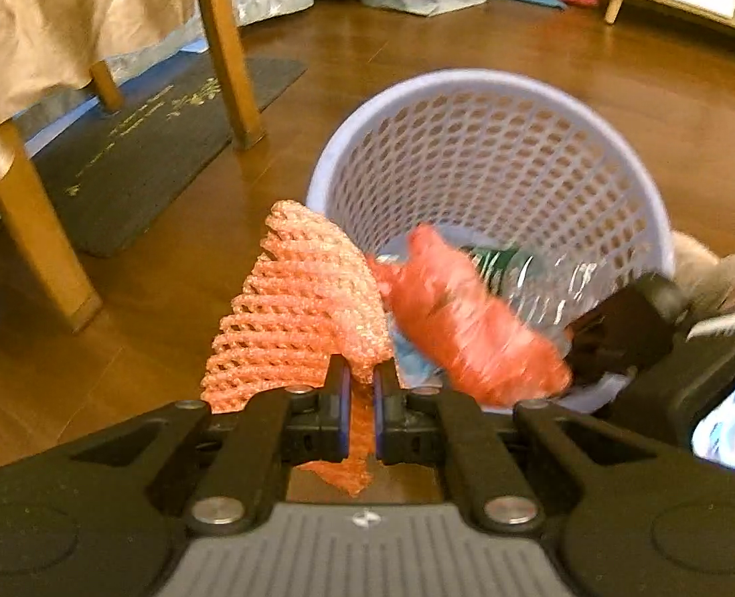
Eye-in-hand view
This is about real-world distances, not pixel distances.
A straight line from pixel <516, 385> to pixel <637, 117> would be 0.814 m long.
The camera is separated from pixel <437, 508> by 0.065 m.
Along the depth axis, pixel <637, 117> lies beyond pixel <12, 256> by 0.209 m.
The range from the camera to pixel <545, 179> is 0.347 m.
